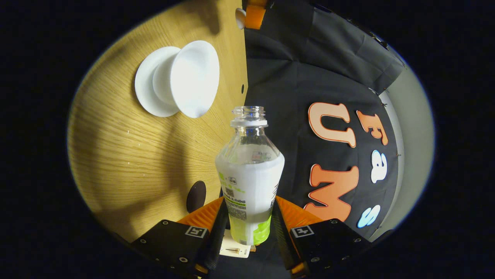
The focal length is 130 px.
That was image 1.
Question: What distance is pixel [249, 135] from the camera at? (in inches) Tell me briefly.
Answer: In this image, the depth of pixel [249, 135] is roughly 3.8 in.

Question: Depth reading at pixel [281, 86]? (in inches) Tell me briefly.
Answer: The distance from the camera to pixel [281, 86] is 23.8 in.

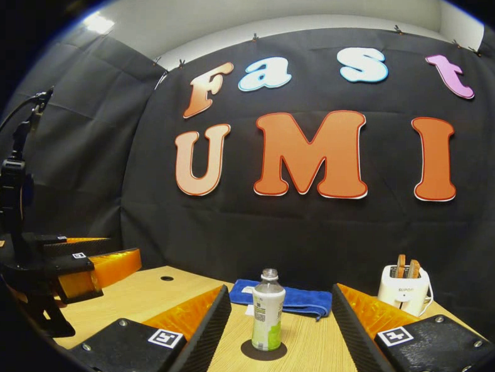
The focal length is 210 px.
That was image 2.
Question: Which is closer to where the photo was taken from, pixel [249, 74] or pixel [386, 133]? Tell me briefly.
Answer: Comparing pixel [249, 74] and pixel [386, 133], the smaller distance from the camera belongs to pixel [386, 133].

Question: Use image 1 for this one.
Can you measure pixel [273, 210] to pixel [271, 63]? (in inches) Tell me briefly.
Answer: As the crow flies, pixel [273, 210] to pixel [271, 63] is 31.4 in.

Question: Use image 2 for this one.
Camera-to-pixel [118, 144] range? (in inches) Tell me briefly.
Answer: Measured from the camera, pixel [118, 144] is 33.6 in away.

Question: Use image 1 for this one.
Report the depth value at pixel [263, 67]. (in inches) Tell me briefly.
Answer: Pixel [263, 67] lies at roughly 24.1 in from the camera.

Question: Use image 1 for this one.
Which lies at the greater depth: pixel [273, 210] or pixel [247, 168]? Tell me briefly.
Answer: Between pixel [273, 210] and pixel [247, 168], the more distant from the lens is pixel [273, 210].

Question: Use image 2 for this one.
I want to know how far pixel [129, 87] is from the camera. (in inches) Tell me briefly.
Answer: In camera coordinates, pixel [129, 87] has a depth of 35.8 in.

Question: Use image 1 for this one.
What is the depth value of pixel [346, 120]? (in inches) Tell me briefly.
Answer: In camera coordinates, pixel [346, 120] has a depth of 20.6 in.

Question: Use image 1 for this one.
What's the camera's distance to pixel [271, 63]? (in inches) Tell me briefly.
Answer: Pixel [271, 63] is at a depth of 23.6 in.

